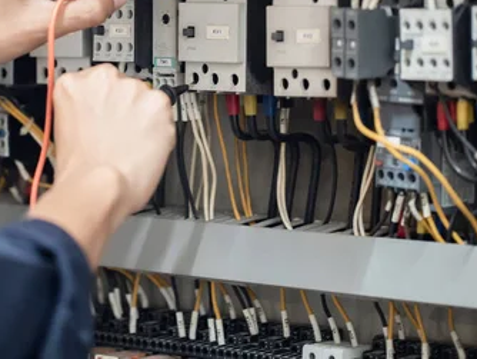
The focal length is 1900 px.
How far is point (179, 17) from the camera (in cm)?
155.7
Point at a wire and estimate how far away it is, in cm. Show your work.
Location: (224, 159)
Edge pixels: (213, 95), (237, 219)
Size in the image = √((237 − 213)² + (219 − 95)²) = 126 px
Physical size ≈ 10.9 cm
Depth = focal length × physical size ÷ size in the image = 1900 × 10.9 ÷ 126 = 164.4 cm
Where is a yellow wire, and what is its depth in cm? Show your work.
Location: (406, 162)
Edge pixels: (353, 103), (447, 225)
Size in the image = √((447 − 353)² + (225 − 103)²) = 154 px
Physical size ≈ 11.9 cm
Depth = focal length × physical size ÷ size in the image = 1900 × 11.9 ÷ 154 = 146.8 cm
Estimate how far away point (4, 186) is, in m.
1.76
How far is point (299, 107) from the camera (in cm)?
161.9
